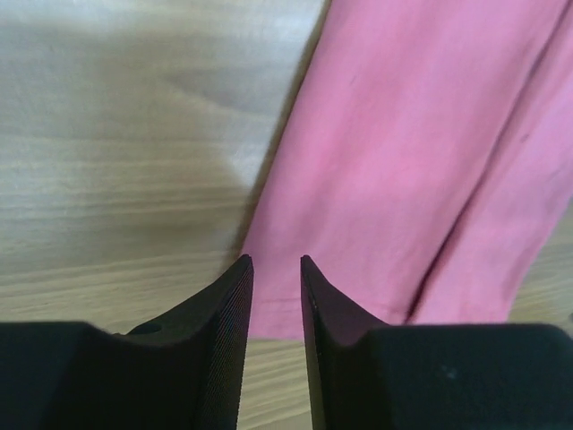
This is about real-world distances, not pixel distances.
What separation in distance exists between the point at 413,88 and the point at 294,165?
0.243 feet

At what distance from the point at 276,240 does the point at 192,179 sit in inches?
2.13

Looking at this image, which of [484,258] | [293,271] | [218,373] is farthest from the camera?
[484,258]

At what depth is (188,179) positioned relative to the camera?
0.159m

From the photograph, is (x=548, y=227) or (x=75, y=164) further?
(x=548, y=227)

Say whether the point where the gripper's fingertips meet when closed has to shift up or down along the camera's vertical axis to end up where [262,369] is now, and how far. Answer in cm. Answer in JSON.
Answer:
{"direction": "down", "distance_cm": 8.0}

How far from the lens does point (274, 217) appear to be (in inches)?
7.11

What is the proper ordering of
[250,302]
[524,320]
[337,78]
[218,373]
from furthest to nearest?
[524,320], [337,78], [250,302], [218,373]

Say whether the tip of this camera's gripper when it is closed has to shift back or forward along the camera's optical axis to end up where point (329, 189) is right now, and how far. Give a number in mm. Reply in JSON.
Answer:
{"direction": "forward", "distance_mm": 37}

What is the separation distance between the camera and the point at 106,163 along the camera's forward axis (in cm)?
14.4

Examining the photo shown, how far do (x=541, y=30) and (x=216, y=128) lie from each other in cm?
18.8

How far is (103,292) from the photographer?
167mm

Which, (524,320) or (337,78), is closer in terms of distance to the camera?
(337,78)

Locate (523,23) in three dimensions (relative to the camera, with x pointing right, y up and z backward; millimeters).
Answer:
(127, 106, -187)

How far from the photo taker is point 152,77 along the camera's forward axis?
5.38 inches

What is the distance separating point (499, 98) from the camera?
20.3cm

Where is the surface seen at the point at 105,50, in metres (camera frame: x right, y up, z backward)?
(-0.067, 0.062, -0.127)

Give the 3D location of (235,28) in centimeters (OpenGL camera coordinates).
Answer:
(-2.1, 7.7, -14.0)

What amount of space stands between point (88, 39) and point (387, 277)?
0.203 meters

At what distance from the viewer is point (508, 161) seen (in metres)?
0.227

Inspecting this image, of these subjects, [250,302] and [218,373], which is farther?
[250,302]

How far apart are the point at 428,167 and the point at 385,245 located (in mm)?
53

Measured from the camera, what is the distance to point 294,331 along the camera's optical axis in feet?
0.720

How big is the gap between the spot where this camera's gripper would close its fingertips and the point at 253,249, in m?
0.038

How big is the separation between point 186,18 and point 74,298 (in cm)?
13.3

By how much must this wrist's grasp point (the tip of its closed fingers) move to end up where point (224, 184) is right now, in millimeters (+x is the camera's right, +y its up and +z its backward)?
(-25, 33, -17)

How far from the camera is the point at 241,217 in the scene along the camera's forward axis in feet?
0.581
